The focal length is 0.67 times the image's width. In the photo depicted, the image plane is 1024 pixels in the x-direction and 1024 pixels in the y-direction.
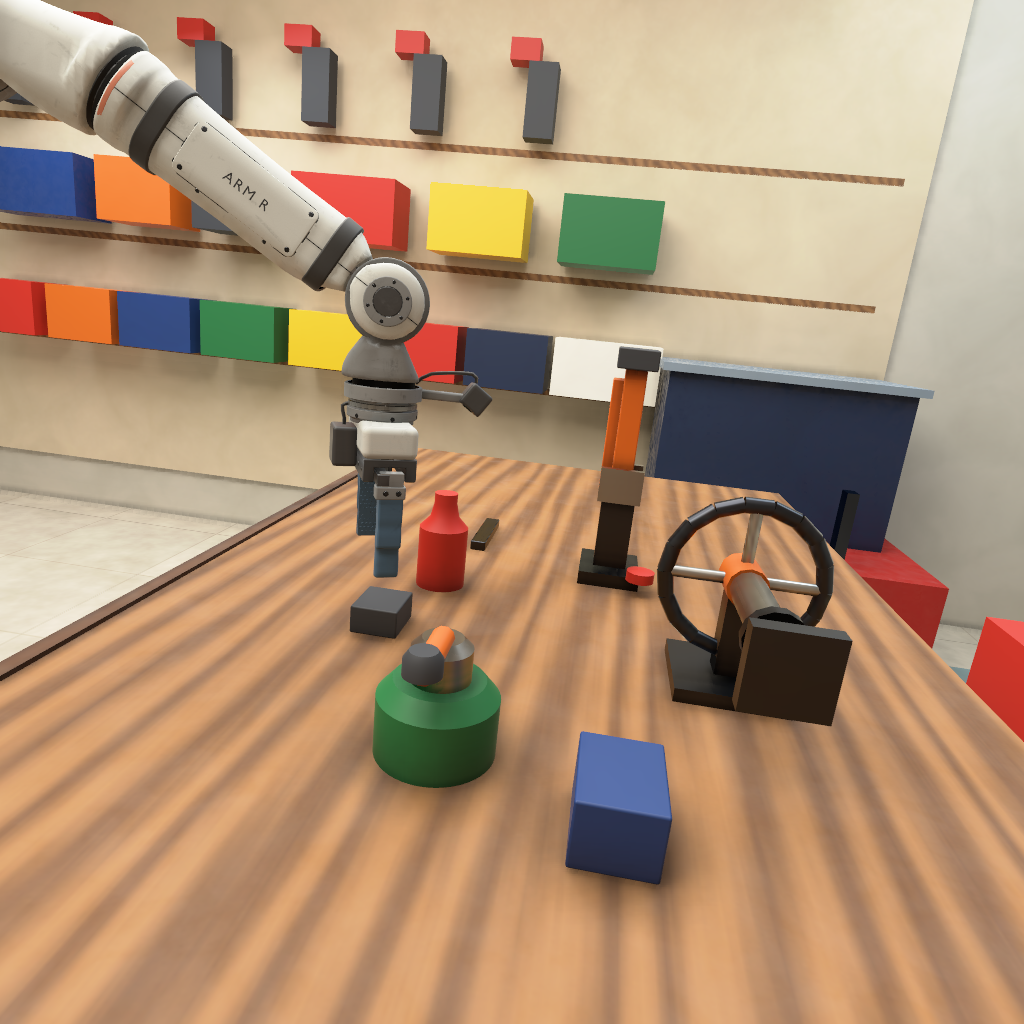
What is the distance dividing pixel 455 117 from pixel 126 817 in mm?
3205

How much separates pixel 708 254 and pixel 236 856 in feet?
10.12

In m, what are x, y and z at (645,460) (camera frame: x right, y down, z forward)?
(0.625, -0.241, 3.283)

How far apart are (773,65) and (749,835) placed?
320.2cm

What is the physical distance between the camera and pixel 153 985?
0.34 meters

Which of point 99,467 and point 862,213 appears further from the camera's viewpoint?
point 99,467

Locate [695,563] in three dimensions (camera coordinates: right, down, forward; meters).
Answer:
(0.279, 0.078, 1.066)

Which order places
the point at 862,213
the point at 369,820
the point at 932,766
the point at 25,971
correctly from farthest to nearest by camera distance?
1. the point at 862,213
2. the point at 932,766
3. the point at 369,820
4. the point at 25,971

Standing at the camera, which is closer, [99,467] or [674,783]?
[674,783]

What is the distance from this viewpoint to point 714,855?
468mm

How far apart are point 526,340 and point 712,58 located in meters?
1.34

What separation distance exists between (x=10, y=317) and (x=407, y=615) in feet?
11.53

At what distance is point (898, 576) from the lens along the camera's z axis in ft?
8.02

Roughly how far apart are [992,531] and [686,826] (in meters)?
3.36

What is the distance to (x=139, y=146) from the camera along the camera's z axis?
20.96 inches

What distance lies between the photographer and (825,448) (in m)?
2.65

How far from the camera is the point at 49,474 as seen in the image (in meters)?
3.78

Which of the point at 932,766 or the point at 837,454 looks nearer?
the point at 932,766

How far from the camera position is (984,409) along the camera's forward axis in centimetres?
303.9

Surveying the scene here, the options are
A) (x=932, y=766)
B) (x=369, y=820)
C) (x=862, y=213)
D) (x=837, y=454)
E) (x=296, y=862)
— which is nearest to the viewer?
(x=296, y=862)

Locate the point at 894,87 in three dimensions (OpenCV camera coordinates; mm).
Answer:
(1513, -1679, 2774)

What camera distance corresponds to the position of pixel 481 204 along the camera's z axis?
9.377 ft

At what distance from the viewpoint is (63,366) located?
3586 mm
